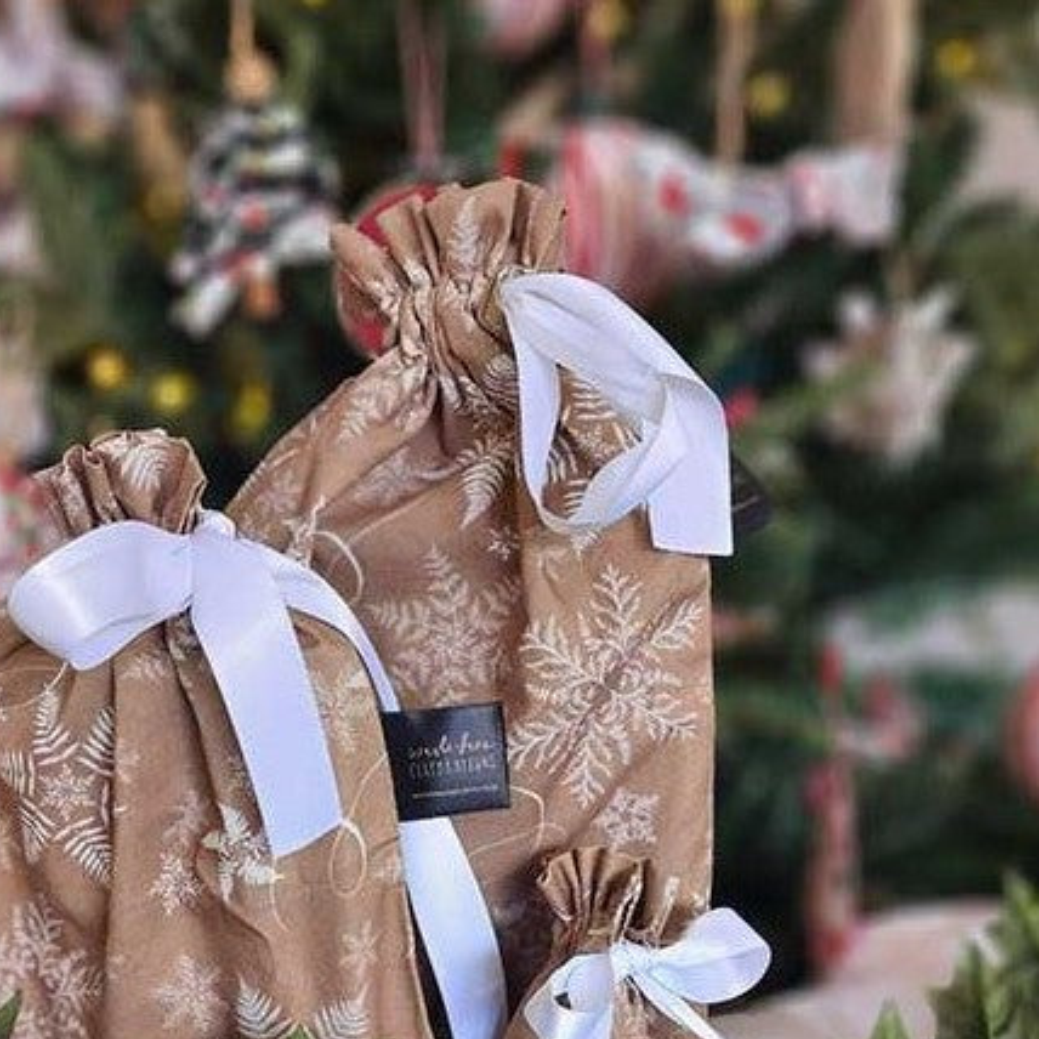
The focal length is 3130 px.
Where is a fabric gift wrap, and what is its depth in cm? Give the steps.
Pixel: (523, 532)
Opposite edges: (435, 197), (654, 889)
Size in pixels = sqrt((654 - 435)**2 + (889 - 197)**2) = 726 px
True size ~ 30.5 cm
Distance = focal length * true size / size in pixels = 3130 * 30.5 / 726 = 131.5 cm
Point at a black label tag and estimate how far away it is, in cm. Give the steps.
Pixel: (447, 761)
Opposite edges: (389, 761), (506, 758)
Size in pixels = sqrt((506 - 389)**2 + (761 - 758)**2) = 117 px
True size ~ 4.9 cm
Distance = focal length * true size / size in pixels = 3130 * 4.9 / 117 = 131.1 cm
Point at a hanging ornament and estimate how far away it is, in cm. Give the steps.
Pixel: (892, 372)
Opposite edges: (870, 450), (913, 299)
Size in pixels = sqrt((913 - 870)**2 + (450 - 299)**2) = 157 px
True size ~ 11.7 cm
Distance = focal length * true size / size in pixels = 3130 * 11.7 / 157 = 233.3 cm
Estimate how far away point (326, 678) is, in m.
1.273
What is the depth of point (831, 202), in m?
2.242
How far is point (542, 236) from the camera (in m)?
1.324
